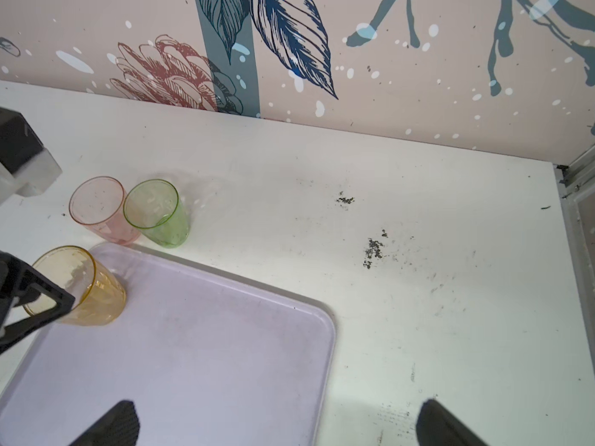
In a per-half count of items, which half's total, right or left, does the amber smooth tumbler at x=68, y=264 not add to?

Right.

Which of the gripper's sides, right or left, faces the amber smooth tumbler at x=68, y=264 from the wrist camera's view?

Left.

